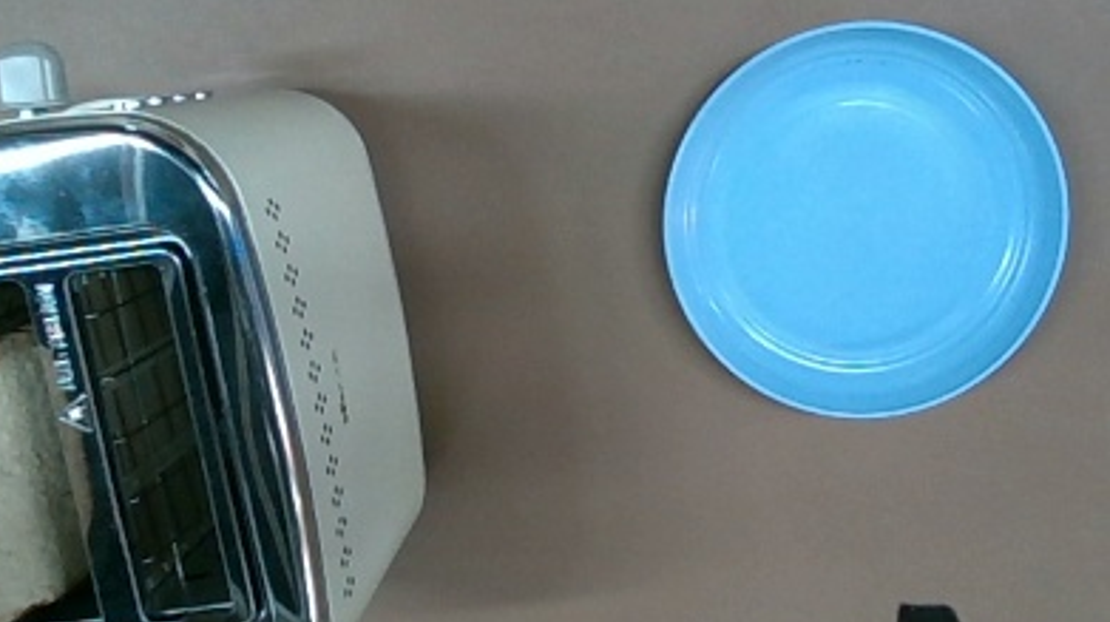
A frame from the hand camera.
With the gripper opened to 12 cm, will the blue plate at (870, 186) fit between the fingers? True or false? false
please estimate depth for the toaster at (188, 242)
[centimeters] The toaster at (188, 242) sits about 39.0 cm away.
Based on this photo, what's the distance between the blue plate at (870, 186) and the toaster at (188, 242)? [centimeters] About 32.2 cm apart.
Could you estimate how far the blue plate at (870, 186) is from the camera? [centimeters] Roughly 55.5 cm from the viewpoint.
